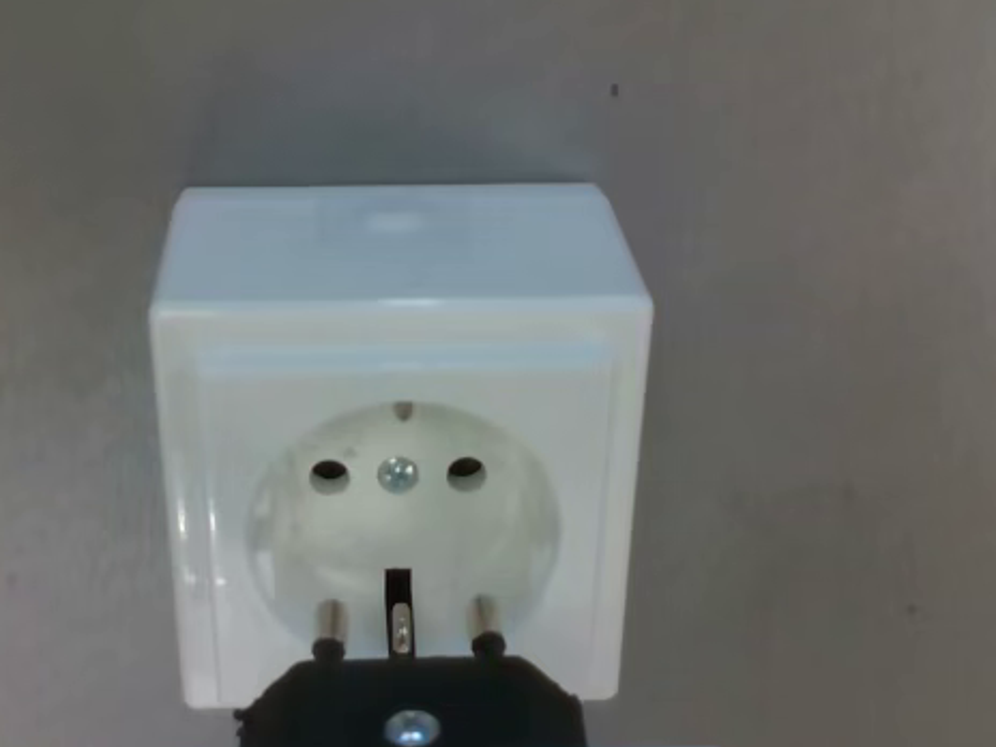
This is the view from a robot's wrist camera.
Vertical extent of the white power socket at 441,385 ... 50 mm.
